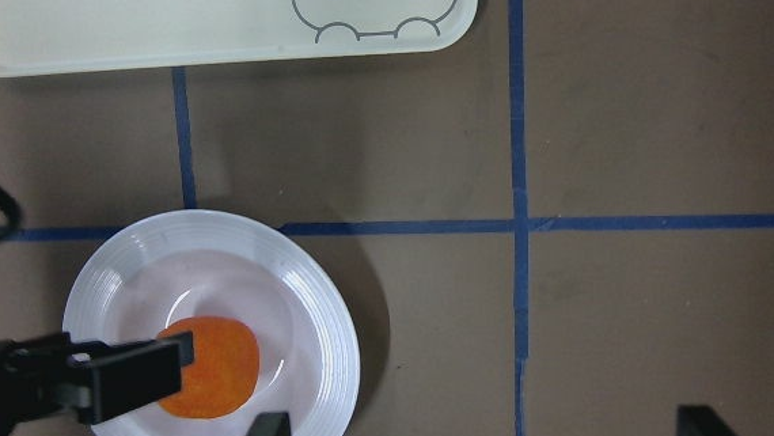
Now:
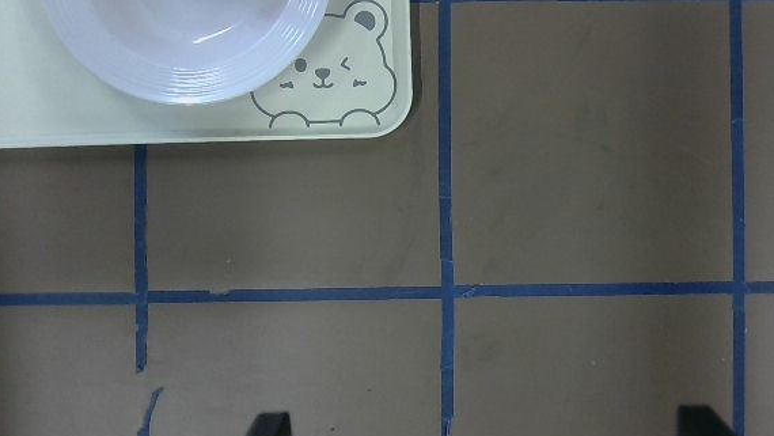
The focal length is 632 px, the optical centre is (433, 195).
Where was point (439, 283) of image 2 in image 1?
[511, 215]
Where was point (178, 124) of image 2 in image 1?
[216, 42]
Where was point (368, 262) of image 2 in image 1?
[431, 193]
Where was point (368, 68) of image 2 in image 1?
out of view
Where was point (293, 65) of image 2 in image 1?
out of view
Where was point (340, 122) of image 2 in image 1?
[394, 34]
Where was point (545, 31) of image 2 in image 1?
out of view
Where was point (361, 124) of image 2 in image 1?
[419, 35]
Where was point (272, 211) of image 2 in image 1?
[323, 137]
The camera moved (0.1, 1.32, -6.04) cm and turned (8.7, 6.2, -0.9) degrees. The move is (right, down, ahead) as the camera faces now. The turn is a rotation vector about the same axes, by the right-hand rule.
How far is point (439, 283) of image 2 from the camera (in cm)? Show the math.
Same point in image 1: (511, 215)
Lens distortion: small
Corrected for the turn = (511, 215) rotated by (-8.7, -6.2, 0.9) degrees = (442, 313)
Parallax in y = 313 − 283 = 30 px
Pixels from centre = 313 − 195 = 118 px
Depth = (focal length × move down − pixels from centre × move ahead) / parallax = (632 × 1.32 − 118 × (-6.04)) / 30 = (834.24 − (-712.72)) / 30 = 1546.96 / 30 = 51.6 cm
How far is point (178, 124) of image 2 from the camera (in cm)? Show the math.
Same point in image 1: (216, 42)
Lens distortion: small
Corrected for the turn = (216, 42) rotated by (-8.7, -6.2, 0.9) degrees = (145, 132)
Parallax in x = 145 − 178 = -33 px
Pixels from centre = 145 − 433 = -288 px
Depth = (focal length × move right − pixels from centre × move ahead) / parallax = (632 × 0.1 − (-288) × (-6.04)) / (-33) = (63.2 − 1739.52) / (-33) = -1676.32 / (-33) = 50.8 cm
